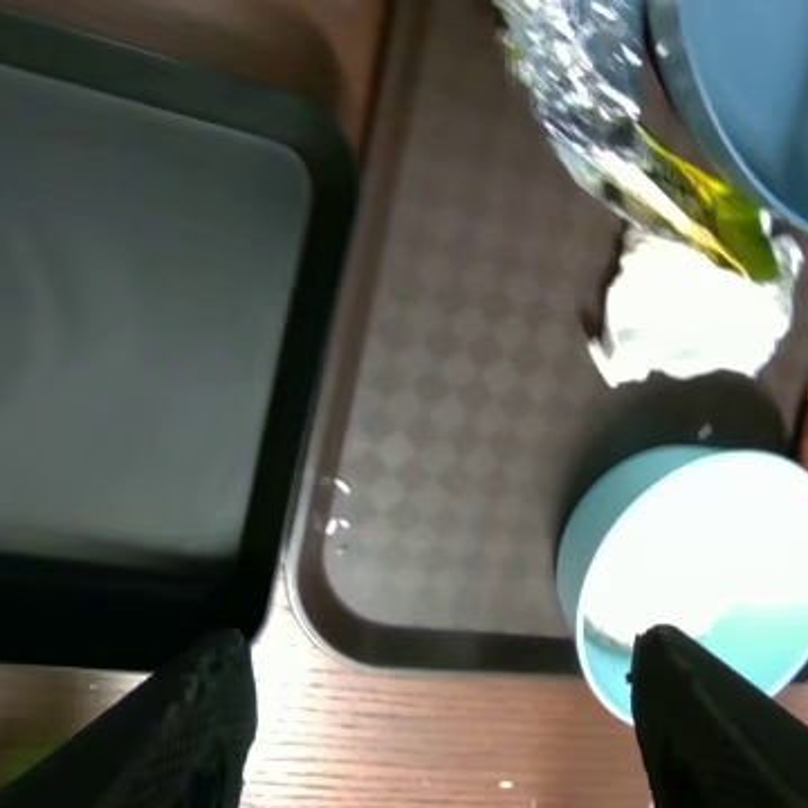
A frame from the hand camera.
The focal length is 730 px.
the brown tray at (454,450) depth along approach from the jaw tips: 0.180m
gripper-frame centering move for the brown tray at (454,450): right 0.007m, then down 0.070m
